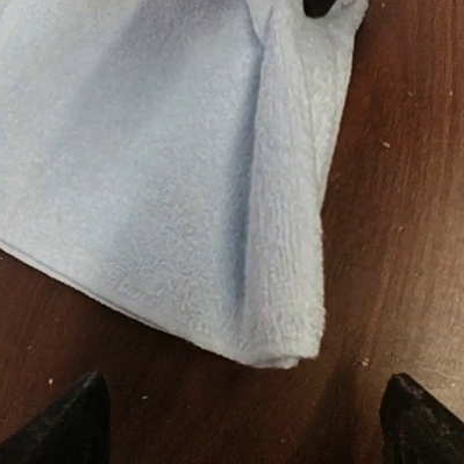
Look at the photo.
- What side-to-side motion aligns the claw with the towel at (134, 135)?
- 2.0 inches to the left
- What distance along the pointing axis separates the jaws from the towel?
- about 4.0 inches
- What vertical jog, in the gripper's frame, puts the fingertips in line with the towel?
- 1.7 inches up
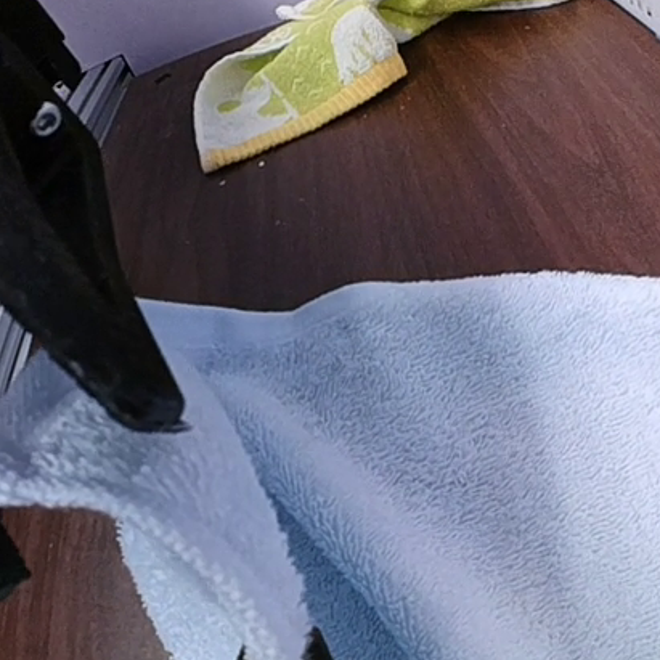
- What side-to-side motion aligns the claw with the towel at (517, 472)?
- 2.6 inches to the right
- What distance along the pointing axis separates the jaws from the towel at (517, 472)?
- about 2.1 inches
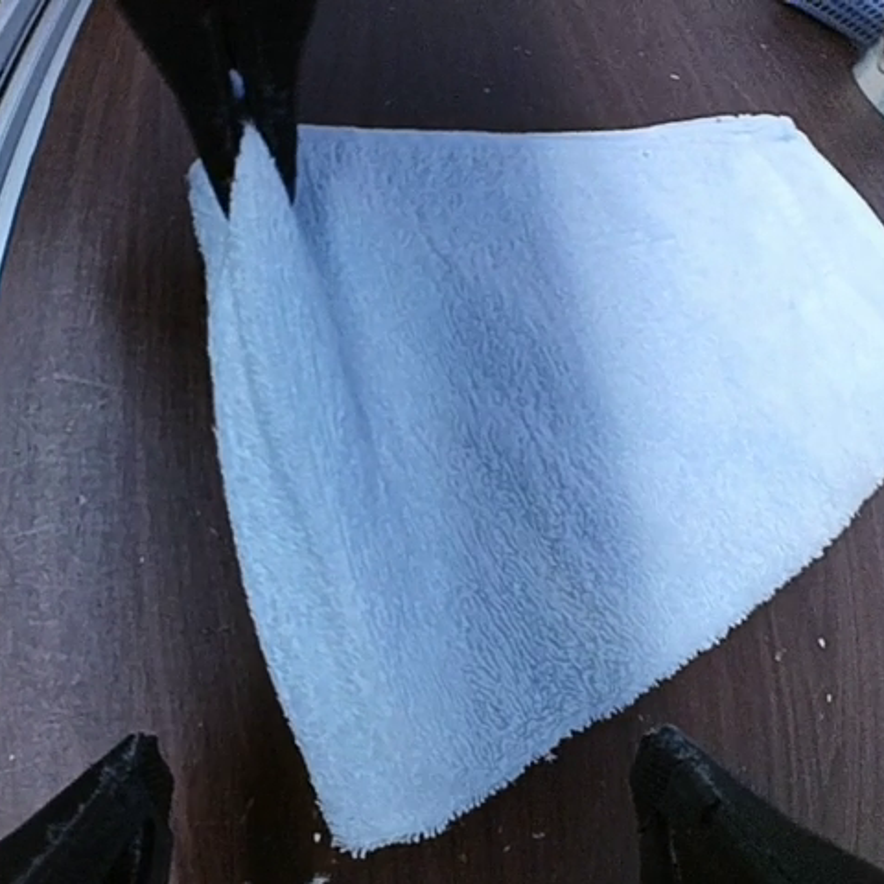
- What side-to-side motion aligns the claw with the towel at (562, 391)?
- 1.9 inches to the right
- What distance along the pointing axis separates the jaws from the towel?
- about 4.3 inches
